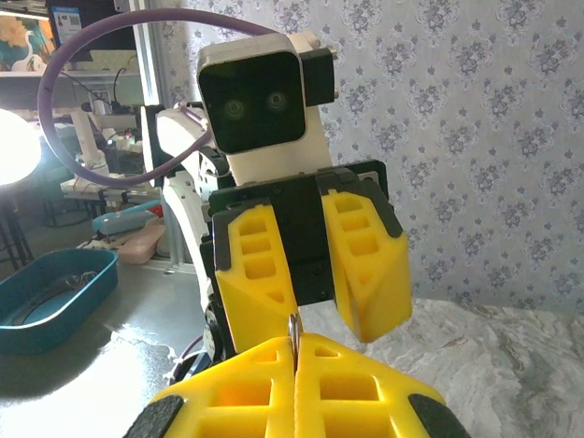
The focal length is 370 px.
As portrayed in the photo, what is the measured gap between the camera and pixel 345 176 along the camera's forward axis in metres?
0.17

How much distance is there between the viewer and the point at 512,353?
0.56 m

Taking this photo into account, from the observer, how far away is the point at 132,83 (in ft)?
2.59

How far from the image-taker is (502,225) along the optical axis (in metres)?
0.66

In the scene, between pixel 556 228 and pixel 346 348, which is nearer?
pixel 346 348

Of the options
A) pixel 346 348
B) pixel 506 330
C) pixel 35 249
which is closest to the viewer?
pixel 346 348

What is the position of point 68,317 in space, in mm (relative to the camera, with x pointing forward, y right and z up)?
(584, -361, -160)

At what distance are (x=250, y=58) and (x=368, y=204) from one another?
7.6 cm

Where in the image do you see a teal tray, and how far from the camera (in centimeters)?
(47, 290), 71.8 centimeters

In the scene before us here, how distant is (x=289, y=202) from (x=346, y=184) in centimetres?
2.9

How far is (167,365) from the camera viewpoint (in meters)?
0.54

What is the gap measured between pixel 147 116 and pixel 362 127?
0.36 meters

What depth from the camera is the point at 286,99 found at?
162mm

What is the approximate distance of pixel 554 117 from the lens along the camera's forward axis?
1.904 ft

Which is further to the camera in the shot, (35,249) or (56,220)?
(56,220)

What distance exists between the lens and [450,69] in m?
0.59

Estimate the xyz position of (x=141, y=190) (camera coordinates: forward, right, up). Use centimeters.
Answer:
(121.3, -50.2, 9.7)

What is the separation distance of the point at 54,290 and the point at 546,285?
95.5 cm
